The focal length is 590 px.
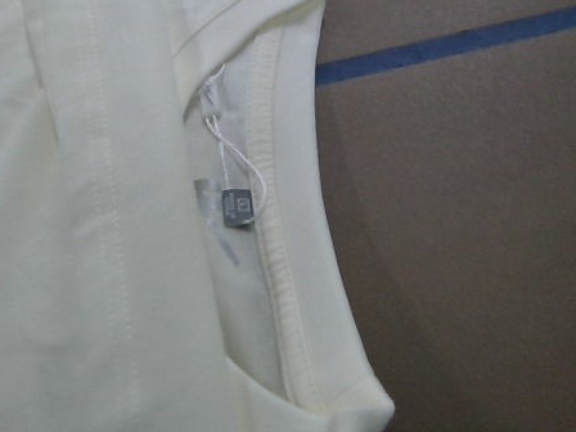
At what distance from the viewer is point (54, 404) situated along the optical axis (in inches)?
8.35

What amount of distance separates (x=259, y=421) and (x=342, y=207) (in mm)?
79

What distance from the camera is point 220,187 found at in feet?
0.734

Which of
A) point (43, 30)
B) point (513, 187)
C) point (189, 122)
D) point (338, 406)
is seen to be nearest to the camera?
point (338, 406)

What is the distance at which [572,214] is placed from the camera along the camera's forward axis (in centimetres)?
20.8

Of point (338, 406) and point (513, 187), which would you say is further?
point (513, 187)

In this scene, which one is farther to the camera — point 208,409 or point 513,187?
point 513,187

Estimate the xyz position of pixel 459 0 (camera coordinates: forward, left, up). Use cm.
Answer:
(24.4, -7.2, 9.0)

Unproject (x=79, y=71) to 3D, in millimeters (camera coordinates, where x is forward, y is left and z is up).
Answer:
(243, 86, 60)

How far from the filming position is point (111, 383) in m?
0.205

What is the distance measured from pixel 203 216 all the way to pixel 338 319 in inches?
2.53

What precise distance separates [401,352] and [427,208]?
0.169 ft

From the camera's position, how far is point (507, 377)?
19.3cm

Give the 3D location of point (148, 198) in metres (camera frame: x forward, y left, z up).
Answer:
(0.220, 0.051, 0.006)

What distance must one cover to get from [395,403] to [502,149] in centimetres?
9.9

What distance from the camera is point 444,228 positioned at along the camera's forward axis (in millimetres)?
211

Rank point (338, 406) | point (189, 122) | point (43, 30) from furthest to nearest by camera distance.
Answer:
point (43, 30)
point (189, 122)
point (338, 406)

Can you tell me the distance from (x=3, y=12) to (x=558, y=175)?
0.251m

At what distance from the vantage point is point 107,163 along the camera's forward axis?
0.227 metres

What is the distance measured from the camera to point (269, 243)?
8.21 inches

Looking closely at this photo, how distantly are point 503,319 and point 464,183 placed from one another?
5.0cm

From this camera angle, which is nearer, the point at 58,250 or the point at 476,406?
the point at 476,406

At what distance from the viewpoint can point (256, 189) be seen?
0.217 meters
